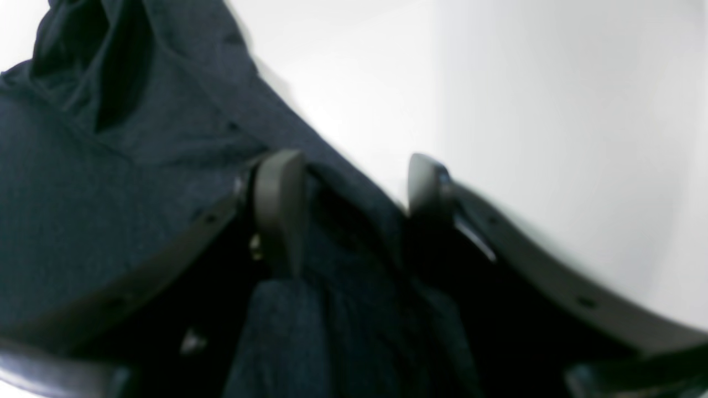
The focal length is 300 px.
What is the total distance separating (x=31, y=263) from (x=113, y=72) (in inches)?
3.83

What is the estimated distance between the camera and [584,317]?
0.163 feet

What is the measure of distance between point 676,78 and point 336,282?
0.502 ft

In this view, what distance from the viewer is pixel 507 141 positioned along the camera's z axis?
123 mm

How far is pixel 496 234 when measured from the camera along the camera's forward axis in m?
0.074

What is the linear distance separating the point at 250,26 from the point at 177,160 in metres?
0.077

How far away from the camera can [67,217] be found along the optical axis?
139 mm

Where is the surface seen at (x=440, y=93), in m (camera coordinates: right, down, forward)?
(0.037, -0.046, 0.131)

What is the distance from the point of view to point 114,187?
5.42 inches

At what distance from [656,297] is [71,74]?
0.905 feet

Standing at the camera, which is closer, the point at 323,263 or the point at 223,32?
the point at 323,263

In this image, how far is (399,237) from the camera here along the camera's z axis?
109mm

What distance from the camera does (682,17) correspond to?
0.119 meters

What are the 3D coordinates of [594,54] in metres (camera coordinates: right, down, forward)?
(0.098, -0.059, 0.123)

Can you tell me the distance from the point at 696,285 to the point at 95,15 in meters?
0.290

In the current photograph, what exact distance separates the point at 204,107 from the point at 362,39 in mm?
79

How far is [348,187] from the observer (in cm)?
11.5

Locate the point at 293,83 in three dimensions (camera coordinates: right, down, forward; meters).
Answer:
(-0.029, -0.055, 0.143)

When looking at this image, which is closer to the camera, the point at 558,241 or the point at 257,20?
the point at 558,241

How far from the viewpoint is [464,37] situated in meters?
0.133

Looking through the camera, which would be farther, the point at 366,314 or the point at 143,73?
the point at 143,73
